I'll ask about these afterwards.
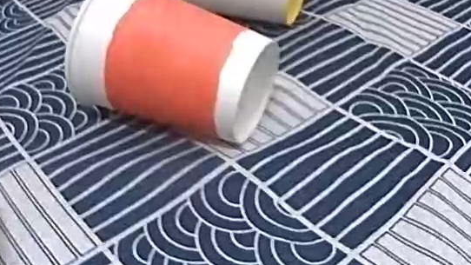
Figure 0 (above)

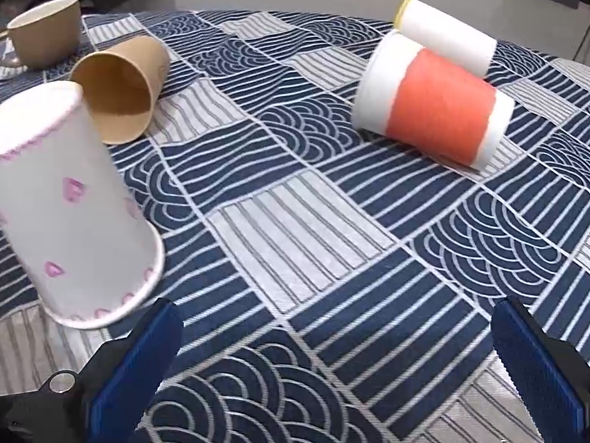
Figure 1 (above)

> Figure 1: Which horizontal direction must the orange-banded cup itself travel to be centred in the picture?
Left
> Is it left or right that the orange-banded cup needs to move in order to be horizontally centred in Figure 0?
Right
